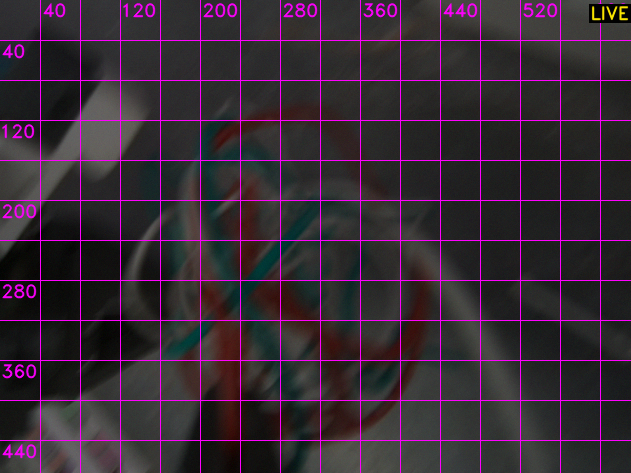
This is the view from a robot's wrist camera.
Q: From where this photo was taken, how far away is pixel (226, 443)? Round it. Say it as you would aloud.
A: Eight centimetres.
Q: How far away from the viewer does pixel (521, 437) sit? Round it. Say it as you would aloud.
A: Twenty-two centimetres.
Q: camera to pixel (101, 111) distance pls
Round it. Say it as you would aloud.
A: Thirteen centimetres.
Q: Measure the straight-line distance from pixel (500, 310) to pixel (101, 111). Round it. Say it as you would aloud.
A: Nineteen centimetres.
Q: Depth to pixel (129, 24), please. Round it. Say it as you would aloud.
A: Twenty-six centimetres.
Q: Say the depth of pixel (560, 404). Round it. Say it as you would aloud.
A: Twenty-one centimetres.
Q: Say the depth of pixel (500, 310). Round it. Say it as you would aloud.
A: Twenty-two centimetres.
